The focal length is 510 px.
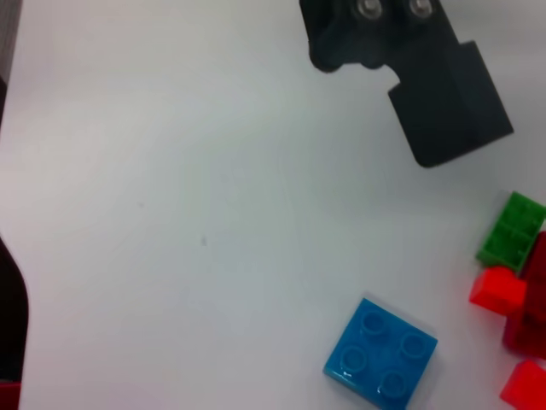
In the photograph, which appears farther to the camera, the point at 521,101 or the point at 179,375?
the point at 521,101

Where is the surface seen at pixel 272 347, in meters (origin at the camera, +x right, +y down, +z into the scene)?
(-0.002, 0.054, 0.200)

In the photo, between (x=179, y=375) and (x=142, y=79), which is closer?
(x=179, y=375)

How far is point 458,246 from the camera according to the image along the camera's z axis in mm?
218

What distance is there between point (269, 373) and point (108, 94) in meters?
0.155

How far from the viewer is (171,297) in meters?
0.209

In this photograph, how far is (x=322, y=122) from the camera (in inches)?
9.72

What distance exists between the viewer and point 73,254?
0.714ft

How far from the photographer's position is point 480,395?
192 millimetres

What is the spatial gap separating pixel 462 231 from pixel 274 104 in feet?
0.345

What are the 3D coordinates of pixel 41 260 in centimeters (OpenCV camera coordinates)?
(-9.8, 2.1, 21.7)

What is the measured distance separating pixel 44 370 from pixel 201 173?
101mm

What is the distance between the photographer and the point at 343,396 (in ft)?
0.630

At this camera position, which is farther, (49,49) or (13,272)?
(49,49)

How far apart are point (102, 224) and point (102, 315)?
40 millimetres

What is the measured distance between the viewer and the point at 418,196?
8.99 inches

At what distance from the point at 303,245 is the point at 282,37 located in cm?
11.8

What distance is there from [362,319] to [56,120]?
169 mm

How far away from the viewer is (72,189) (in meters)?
0.232

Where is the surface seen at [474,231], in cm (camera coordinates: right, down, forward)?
(8.3, 1.0, 22.1)

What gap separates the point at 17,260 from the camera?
0.216m
